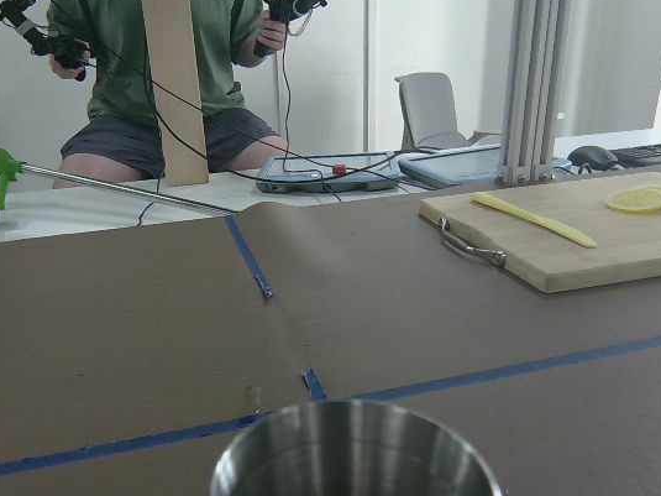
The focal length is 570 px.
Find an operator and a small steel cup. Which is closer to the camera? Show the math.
Operator: at (115, 77), depth ≈ 150.8 cm
Small steel cup: at (356, 492), depth ≈ 24.9 cm
Compare the depths: 24.9 < 150.8
Answer: small steel cup
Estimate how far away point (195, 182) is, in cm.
127.0
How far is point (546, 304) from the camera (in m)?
0.44
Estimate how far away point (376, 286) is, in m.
0.49
